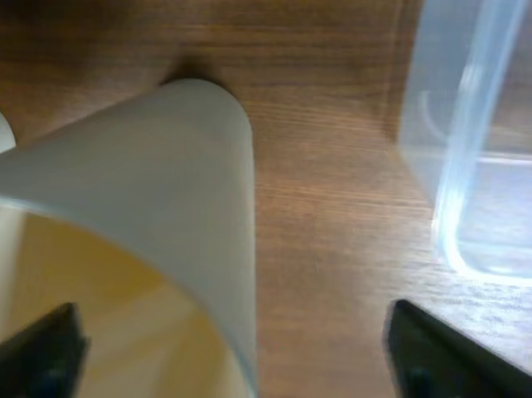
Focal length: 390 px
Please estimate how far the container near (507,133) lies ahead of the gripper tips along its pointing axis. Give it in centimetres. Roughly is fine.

The container near (507,133) is 13 cm ahead.

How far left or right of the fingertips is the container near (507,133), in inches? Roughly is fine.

6 in right.

